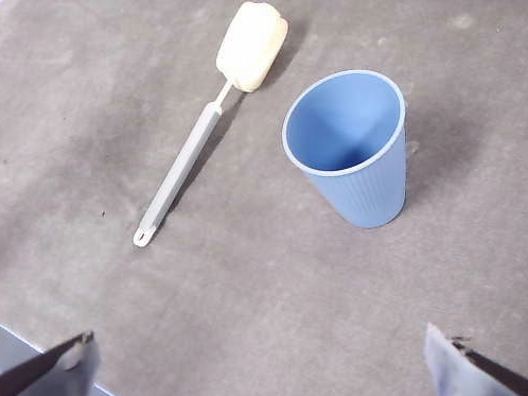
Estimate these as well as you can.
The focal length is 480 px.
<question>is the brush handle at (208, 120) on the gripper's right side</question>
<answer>no</answer>
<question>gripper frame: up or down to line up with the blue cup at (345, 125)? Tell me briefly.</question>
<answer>You'd move up.</answer>
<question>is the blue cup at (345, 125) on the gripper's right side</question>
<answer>yes</answer>
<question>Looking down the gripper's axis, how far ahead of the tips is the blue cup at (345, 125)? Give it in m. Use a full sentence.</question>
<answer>The approach depth from the fingertips to the blue cup at (345, 125) is about 0.264m.</answer>
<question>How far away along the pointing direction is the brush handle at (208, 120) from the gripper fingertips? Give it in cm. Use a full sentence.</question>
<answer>The gripper's remaining advance to be level with the brush handle at (208, 120) is 39.2cm.</answer>
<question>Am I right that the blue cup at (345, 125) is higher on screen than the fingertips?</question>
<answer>Yes.</answer>
